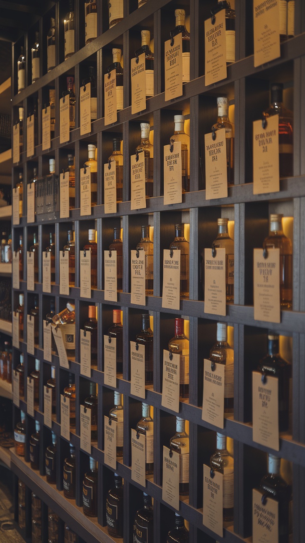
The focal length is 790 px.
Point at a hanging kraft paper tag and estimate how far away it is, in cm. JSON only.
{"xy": [266, 156], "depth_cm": 216.4}
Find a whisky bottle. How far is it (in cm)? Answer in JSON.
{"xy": [282, 374], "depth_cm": 217.3}
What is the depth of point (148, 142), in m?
2.840
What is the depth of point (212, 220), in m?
2.506
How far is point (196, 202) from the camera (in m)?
2.470
